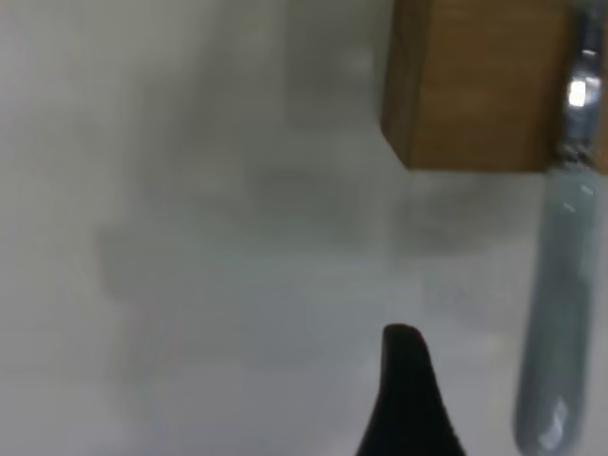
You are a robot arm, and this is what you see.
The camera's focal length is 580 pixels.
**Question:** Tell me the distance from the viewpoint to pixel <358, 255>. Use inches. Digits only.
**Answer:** 6.8

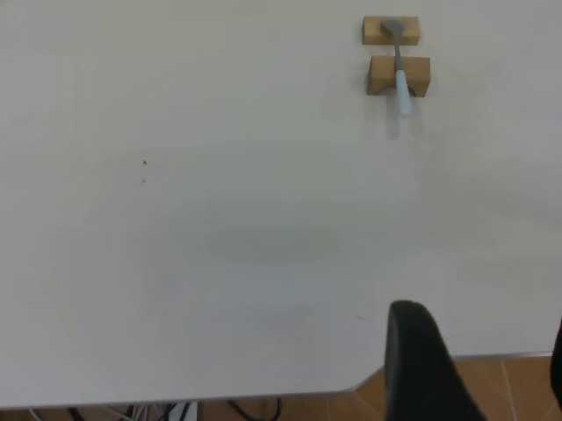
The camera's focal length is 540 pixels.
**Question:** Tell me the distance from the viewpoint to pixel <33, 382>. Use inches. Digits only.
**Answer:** 17.9

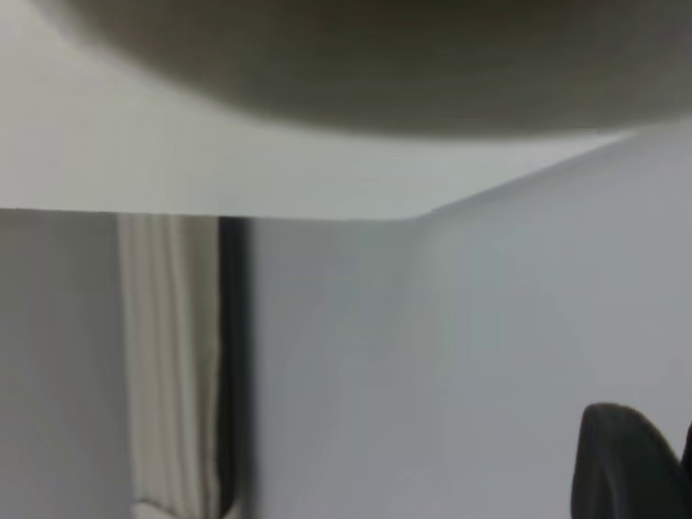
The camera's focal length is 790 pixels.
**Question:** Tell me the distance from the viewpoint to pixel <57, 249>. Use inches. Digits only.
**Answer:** 45.7

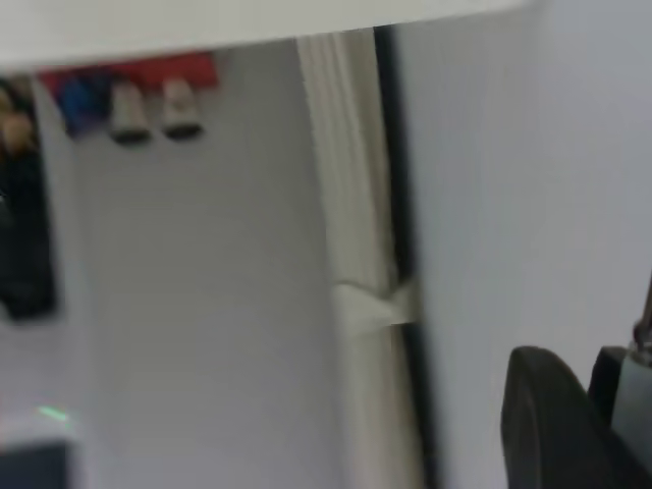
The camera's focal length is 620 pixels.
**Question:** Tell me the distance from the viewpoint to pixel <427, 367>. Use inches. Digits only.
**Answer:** 45.2

